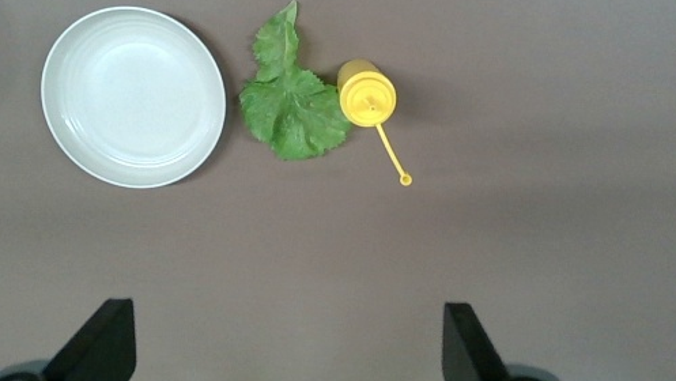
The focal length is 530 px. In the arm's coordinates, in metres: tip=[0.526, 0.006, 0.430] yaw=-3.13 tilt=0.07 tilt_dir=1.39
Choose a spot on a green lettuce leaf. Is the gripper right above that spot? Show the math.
Green lettuce leaf: pixel (293, 113)
Spot straight below the gripper: (319, 108)
Error right in the picture ~ -0.029 m
Error up in the picture ~ -0.008 m
Picture right, in the arm's axes = (cos(yaw), sin(yaw)) = (cos(-3.13), sin(-3.13)) = (-1.000, -0.012)
Picture up, in the arm's axes = (-sin(yaw), cos(yaw)) = (0.012, -1.000)
Move = error right * picture right + error up * picture up = -0.029 * (-1.000, -0.012) + (-0.008) * (0.012, -1.000) = (0.029, 0.008) m
Goal = tip + move = (0.526, 0.006) + (0.029, 0.008) = (0.555, 0.014) m
Distance to move = sqrt(0.029**2 + 0.008**2) = 0.030 m
Lined up (within 0.02 m)? 0.030 >= 0.02, so no
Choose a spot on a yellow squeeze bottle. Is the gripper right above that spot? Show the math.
Yellow squeeze bottle: pixel (369, 100)
Spot straight below the gripper: (319, 108)
Error right in the picture ~ 0.044 m
Error up in the picture ~ 0.025 m
Picture right, in the arm's axes = (cos(yaw), sin(yaw)) = (cos(-3.13), sin(-3.13)) = (-1.000, -0.012)
Picture up, in the arm's axes = (-sin(yaw), cos(yaw)) = (0.012, -1.000)
Move = error right * picture right + error up * picture up = 0.044 * (-1.000, -0.012) + 0.025 * (0.012, -1.000) = (-0.044, -0.026) m
Goal = tip + move = (0.526, 0.006) + (-0.044, -0.026) = (0.482, -0.020) m
Distance to move = sqrt((-0.044)**2 + (-0.026)**2) = 0.051 m
Lined up (within 0.02 m)? 0.051 >= 0.02, so no
